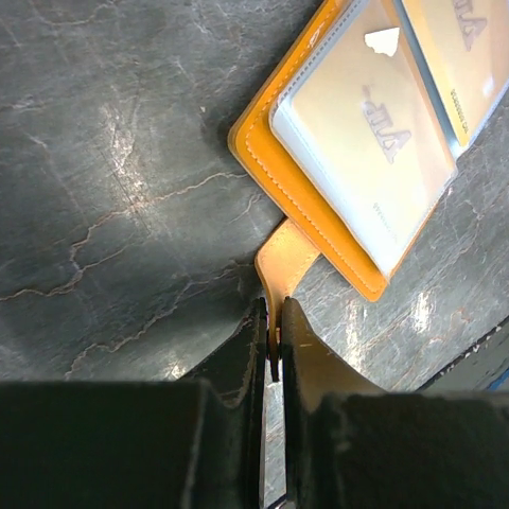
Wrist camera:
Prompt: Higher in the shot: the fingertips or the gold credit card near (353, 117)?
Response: the gold credit card near (353, 117)

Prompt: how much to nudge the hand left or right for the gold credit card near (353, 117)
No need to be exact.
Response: right by 3 cm

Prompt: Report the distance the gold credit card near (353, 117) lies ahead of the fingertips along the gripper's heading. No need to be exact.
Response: approximately 4 cm

